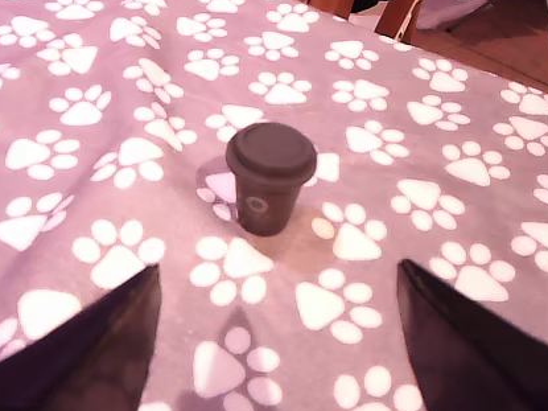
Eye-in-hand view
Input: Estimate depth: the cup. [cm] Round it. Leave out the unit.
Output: 22
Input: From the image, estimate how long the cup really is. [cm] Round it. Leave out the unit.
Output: 4
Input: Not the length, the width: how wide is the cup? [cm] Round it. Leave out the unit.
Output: 3
